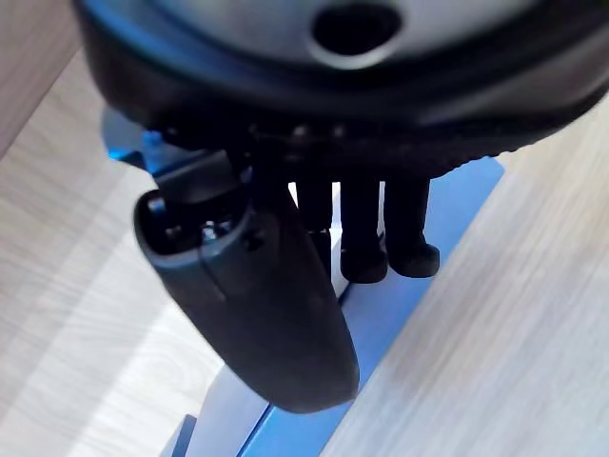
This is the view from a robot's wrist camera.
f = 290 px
(1) In this picture, how far from the camera is the blue folder seen at (390, 315) (mm)? Reply in plain English.
Solution: It's about 163 millimetres away.
(2) dist the surface at (433, 331) to the surface at (40, 264) (mm)? Reply in plain English.
Solution: It's about 413 millimetres.
(3) Who is nearer to the camera, the surface at (40, 264) or the surface at (307, 301)? Reply in plain English.
Solution: The surface at (307, 301) is closer to the camera.
(4) Report the depth value at the surface at (320, 404). Measure in mm. Reply in plain English.
Solution: Estimated at 80 millimetres.
(5) Is it the surface at (433, 331) or the surface at (73, 314) that's farther from the camera? Reply in plain English.
Solution: The farther one is the surface at (73, 314).
(6) Is the surface at (80, 370) nearer the camera than the surface at (306, 376), or is it the reverse? Reply in plain English.
Solution: The surface at (306, 376), I think.
(7) The surface at (80, 370) and the blue folder seen at (390, 315): distance (mm)? Reply in plain English.
Solution: Close to 371 millimetres.
